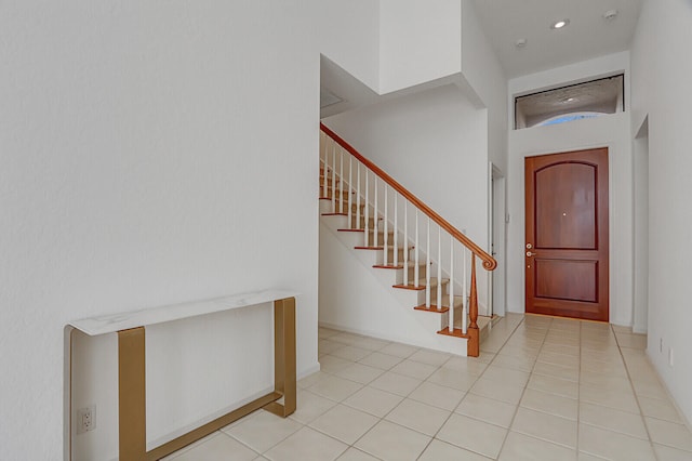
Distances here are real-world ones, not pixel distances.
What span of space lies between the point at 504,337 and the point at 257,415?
2.86 meters

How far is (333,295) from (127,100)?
294 cm

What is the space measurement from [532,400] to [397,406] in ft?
3.16

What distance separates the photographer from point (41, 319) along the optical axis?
4.55 ft

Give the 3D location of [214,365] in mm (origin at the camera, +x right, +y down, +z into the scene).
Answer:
(-805, 825, 2051)

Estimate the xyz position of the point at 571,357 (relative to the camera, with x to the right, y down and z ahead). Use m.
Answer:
(2.14, 1.21, 3.18)

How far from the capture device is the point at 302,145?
2.68 m

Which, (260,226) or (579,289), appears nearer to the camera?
(260,226)

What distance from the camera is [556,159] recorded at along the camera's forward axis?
471cm

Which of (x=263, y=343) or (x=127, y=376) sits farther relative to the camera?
(x=263, y=343)

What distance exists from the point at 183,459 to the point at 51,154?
1592 millimetres

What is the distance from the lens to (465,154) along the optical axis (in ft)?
13.6

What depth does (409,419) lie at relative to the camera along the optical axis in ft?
6.91

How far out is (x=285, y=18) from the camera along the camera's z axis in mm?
2529

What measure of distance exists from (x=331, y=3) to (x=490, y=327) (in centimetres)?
390

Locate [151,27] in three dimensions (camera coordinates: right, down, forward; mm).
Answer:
(-1007, -1052, 1736)

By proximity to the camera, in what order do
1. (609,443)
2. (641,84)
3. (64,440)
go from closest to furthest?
(64,440)
(609,443)
(641,84)

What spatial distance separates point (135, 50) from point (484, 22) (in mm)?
3739

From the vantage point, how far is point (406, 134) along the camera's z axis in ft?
15.3

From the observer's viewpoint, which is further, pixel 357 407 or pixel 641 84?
pixel 641 84

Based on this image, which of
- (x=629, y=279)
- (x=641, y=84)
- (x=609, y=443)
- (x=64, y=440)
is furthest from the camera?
(x=629, y=279)

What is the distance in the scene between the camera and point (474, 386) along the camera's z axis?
8.35ft

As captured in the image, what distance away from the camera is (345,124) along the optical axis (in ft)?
17.3
